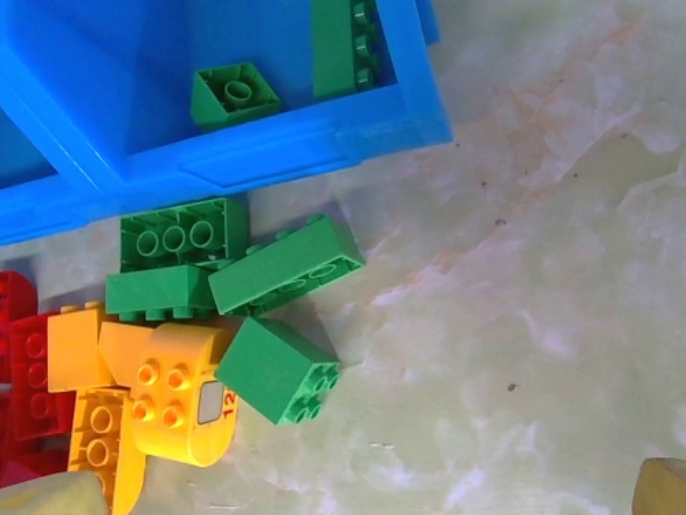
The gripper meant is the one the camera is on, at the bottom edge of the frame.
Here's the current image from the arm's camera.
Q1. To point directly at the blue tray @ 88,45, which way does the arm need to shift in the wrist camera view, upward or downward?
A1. Move up in the image.

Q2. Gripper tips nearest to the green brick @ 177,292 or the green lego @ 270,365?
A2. The green lego — that one's closer.

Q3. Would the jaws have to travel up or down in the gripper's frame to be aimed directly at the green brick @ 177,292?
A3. Shift down.

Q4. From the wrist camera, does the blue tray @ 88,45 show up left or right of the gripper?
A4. From what I can see, left.

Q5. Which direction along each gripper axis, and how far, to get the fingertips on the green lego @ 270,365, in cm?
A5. The gripper should go 3.9 centimeters left, 5.5 centimeters down and 12.3 centimeters forward.

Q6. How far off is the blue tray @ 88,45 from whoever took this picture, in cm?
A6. Depth: 21.7 centimeters.

